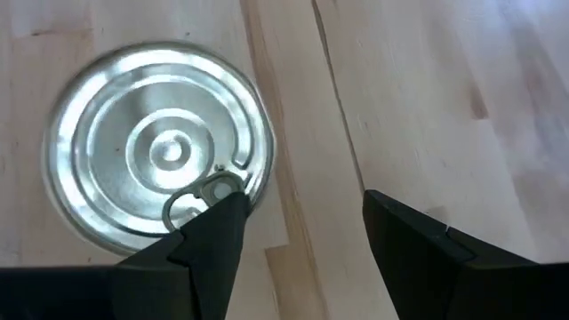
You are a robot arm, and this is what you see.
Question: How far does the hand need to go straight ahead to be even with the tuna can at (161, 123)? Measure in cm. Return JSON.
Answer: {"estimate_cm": 5.1}

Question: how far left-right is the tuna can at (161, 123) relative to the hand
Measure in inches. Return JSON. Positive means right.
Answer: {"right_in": -2.9}

